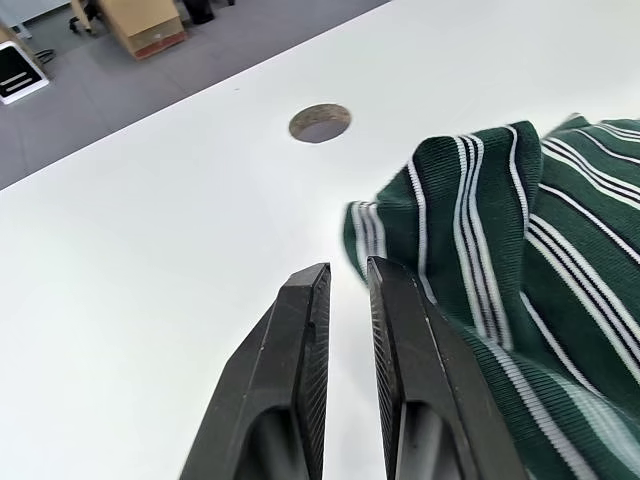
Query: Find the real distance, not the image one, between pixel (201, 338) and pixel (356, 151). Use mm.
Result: approx. 197 millimeters
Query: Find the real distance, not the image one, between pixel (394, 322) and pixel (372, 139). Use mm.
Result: approx. 245 millimeters
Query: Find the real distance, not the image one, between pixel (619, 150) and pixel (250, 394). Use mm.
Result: approx. 260 millimeters
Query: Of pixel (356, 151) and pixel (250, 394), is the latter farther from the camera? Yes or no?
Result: no
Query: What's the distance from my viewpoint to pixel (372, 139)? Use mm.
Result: approx. 277 millimeters
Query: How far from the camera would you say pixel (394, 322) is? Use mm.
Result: approx. 65 millimeters
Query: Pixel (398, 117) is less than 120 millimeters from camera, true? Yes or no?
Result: no
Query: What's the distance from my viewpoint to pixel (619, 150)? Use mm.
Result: approx. 192 millimeters
